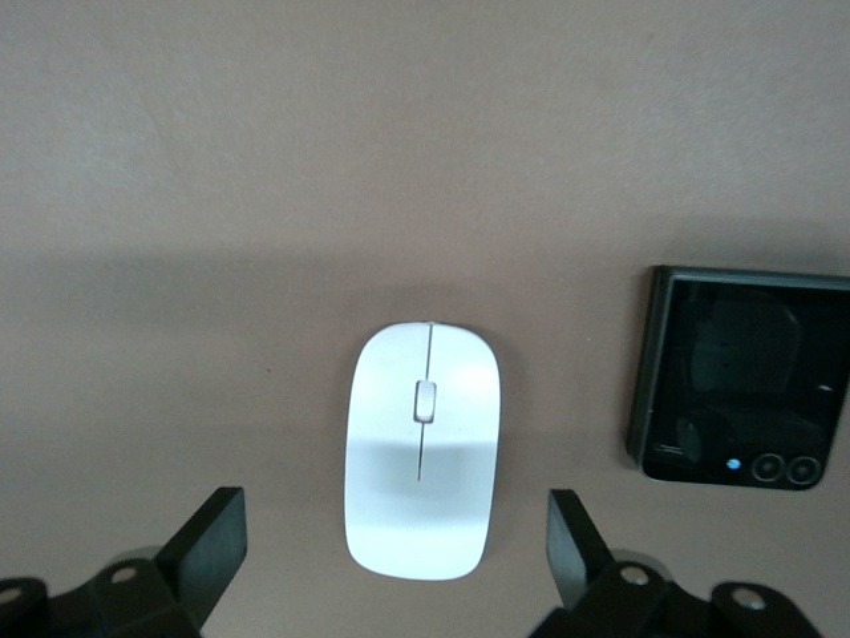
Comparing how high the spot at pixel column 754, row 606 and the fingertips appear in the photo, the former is lower.
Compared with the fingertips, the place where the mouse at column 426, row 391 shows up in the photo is higher.
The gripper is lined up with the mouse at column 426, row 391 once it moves 9 mm right and 36 mm up.
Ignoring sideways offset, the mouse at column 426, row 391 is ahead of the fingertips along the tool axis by 27 mm.
